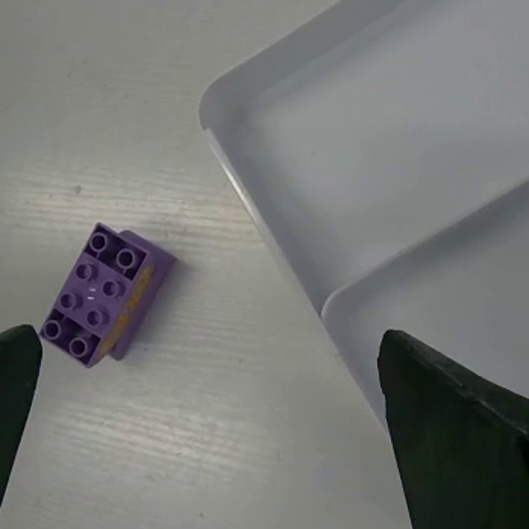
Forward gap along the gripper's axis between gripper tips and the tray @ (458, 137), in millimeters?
I'd say 146 mm.
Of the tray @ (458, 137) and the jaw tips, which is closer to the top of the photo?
The tray @ (458, 137) is nearer the top of the photo than the jaw tips.
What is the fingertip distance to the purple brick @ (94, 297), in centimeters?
Approximately 14.6 cm.
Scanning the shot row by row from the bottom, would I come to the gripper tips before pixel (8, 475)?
No.
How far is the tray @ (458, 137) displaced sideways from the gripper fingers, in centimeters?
11.3 cm right, roughly.
